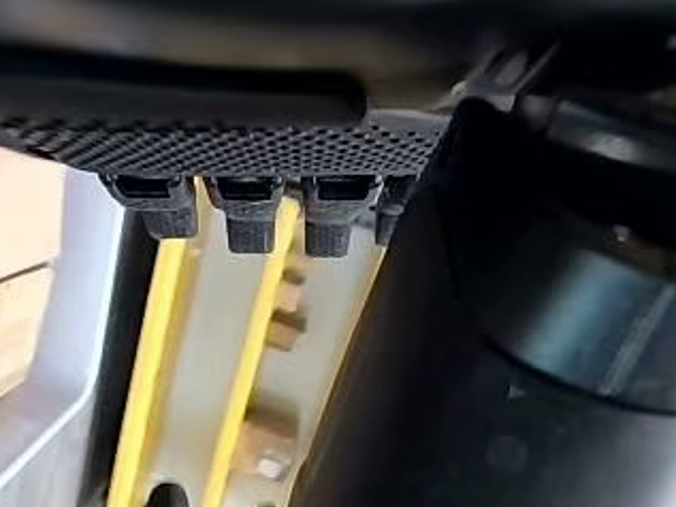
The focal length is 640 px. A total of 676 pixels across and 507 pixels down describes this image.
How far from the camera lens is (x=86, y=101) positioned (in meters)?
0.068

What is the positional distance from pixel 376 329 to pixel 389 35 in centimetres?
3.4

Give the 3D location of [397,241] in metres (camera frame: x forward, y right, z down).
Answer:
(0.077, 0.007, -0.001)

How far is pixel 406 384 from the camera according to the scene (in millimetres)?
73

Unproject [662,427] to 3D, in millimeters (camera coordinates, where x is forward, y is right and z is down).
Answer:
(68, 34, 18)

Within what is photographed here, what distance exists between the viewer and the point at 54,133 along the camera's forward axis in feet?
0.274

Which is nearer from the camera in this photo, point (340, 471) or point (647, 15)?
point (647, 15)

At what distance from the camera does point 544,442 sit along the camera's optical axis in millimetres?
69

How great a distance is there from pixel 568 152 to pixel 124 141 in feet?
0.186

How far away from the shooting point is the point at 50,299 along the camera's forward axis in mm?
910

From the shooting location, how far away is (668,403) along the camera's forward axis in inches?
2.62

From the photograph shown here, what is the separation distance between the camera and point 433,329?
0.230 feet

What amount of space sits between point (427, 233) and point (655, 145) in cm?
2.3

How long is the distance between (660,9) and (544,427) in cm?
4.1

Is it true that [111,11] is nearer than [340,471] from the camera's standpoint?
Yes

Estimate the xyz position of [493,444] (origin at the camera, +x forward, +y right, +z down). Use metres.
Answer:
(0.070, 0.017, 0.021)

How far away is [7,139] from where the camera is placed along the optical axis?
97 millimetres

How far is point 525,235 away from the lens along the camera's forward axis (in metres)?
0.064
